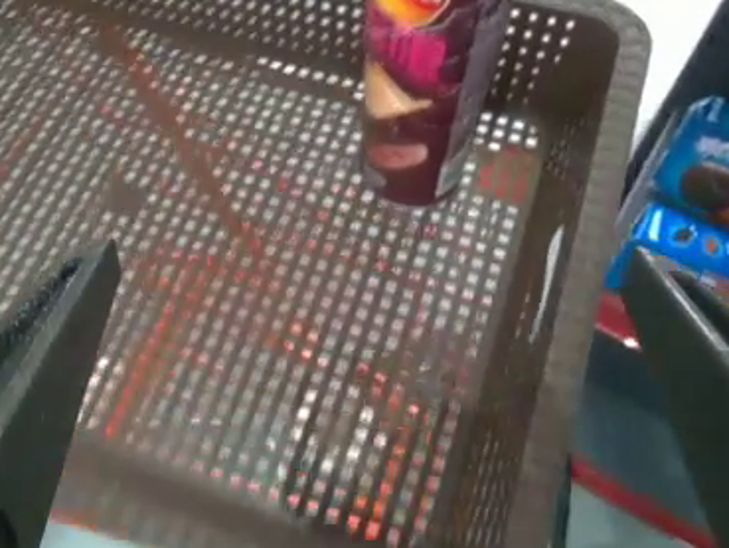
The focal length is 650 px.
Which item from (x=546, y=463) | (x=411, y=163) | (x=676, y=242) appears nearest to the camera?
(x=546, y=463)

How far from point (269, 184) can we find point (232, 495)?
0.197m

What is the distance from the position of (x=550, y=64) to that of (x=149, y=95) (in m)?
0.272

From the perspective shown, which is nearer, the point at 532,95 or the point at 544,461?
the point at 544,461

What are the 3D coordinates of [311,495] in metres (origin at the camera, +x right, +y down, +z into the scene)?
(-0.028, 0.117, 0.333)

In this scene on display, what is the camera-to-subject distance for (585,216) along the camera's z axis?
12.75 inches

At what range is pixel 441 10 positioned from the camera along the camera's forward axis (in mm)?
275

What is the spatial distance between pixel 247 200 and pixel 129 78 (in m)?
0.143

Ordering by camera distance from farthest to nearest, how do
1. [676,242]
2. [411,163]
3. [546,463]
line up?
[676,242]
[411,163]
[546,463]

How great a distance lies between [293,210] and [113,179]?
125 mm

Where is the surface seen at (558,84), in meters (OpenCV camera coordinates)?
(0.121, -0.120, 0.422)

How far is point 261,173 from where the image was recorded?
427 mm

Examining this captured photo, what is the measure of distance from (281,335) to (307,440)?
0.209 ft

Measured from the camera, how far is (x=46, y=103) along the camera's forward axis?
0.453 metres

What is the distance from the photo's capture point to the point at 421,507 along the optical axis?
0.330 metres

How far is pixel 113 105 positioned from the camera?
45.3 centimetres

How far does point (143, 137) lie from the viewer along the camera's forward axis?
44.0cm

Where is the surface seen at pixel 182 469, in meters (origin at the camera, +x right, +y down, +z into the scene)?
(-0.098, 0.106, 0.337)

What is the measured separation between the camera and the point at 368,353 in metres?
0.370

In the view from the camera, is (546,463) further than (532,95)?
No

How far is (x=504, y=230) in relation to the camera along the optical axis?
0.408m

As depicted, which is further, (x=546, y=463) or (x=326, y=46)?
(x=326, y=46)

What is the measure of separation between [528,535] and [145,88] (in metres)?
0.384
